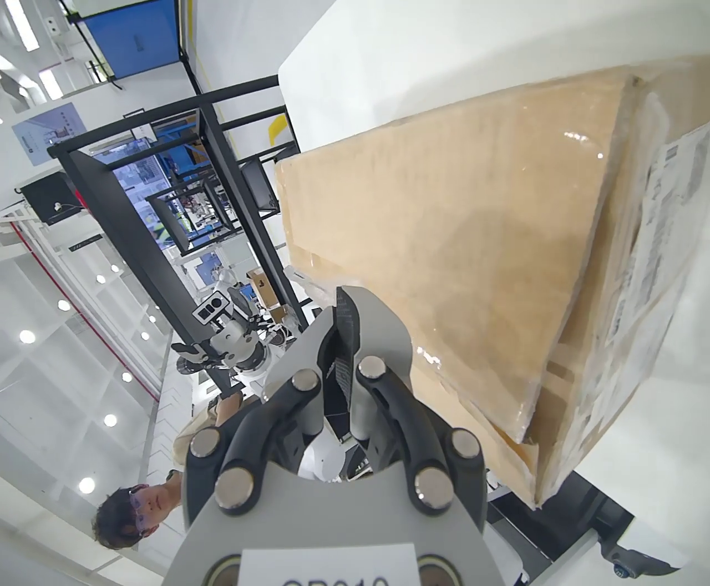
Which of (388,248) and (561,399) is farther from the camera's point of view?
(388,248)

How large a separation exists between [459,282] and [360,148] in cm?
9.2

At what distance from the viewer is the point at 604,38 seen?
5.43 inches

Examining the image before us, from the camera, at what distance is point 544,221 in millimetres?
78

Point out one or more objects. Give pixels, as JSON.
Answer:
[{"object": "paper label", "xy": [655, 233]}]

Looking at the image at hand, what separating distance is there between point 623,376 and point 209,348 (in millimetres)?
462

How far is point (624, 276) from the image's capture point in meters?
0.08

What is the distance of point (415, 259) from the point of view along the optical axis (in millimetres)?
137

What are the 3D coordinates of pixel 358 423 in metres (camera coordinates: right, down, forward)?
(0.004, 0.042, 0.086)

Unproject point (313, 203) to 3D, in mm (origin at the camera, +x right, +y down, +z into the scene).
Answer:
(-28, -75, 235)

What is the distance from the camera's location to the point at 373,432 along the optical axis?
0.273 ft

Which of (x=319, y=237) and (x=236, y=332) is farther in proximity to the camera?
(x=236, y=332)

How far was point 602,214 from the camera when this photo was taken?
0.225 ft

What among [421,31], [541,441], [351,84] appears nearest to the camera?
[541,441]

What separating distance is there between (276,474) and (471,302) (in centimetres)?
9.4

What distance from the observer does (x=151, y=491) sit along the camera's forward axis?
0.86 meters

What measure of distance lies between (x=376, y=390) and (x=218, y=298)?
0.47m

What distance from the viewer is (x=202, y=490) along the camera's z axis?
60 millimetres
